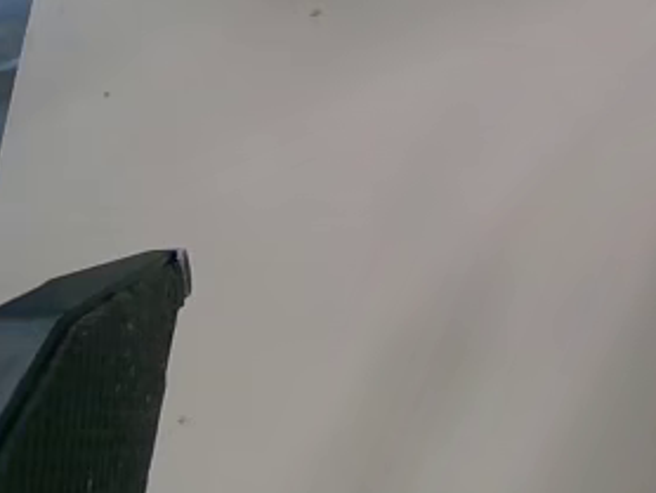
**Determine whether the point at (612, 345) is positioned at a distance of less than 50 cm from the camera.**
yes

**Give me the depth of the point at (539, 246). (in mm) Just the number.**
231

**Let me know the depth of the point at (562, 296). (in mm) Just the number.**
220

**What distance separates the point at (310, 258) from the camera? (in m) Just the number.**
0.237

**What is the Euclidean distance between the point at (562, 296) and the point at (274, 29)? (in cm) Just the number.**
15.0

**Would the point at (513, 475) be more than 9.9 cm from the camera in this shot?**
yes

